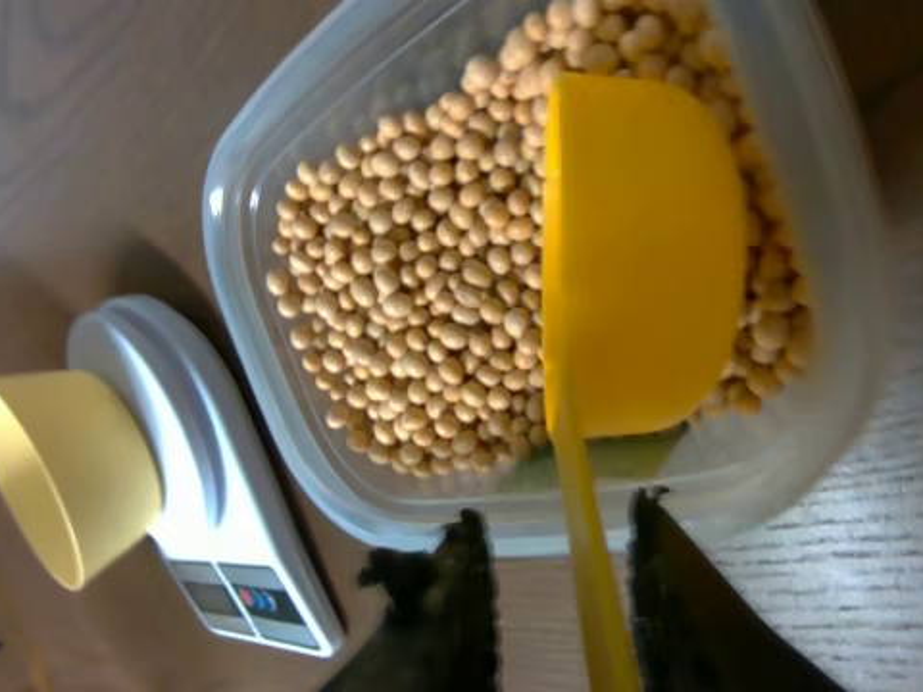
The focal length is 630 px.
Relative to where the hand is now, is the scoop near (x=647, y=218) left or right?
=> Right.
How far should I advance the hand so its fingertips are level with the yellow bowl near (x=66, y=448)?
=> 17.2cm.
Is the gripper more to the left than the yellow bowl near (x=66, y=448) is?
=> No
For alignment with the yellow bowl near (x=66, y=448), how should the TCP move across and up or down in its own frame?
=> The gripper should go 22.5cm left and 9.6cm down.
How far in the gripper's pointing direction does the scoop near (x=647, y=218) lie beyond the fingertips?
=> Something like 2.8cm.
